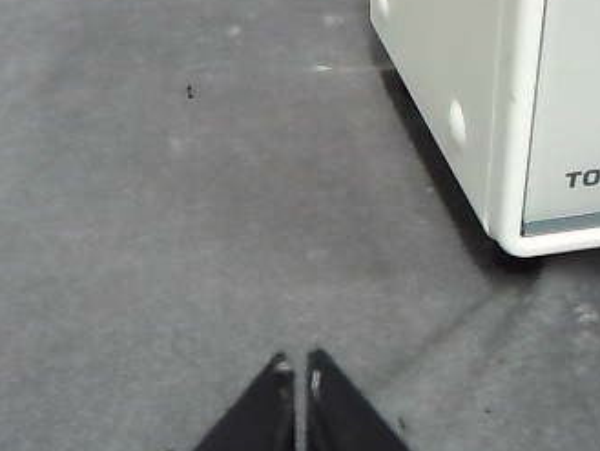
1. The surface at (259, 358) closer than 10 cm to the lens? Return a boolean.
false
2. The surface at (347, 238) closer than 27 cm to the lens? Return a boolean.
false
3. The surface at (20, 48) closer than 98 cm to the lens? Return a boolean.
true
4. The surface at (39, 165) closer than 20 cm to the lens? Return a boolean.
false
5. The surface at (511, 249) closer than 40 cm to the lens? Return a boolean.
true
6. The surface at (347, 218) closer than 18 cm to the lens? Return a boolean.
false
